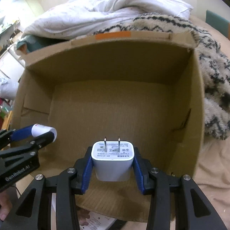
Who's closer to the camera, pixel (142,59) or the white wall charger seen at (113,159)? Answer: white wall charger seen at (113,159)
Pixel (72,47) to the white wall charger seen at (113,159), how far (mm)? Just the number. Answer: 143
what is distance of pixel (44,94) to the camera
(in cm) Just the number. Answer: 21.9
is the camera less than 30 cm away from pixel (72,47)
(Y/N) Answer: Y
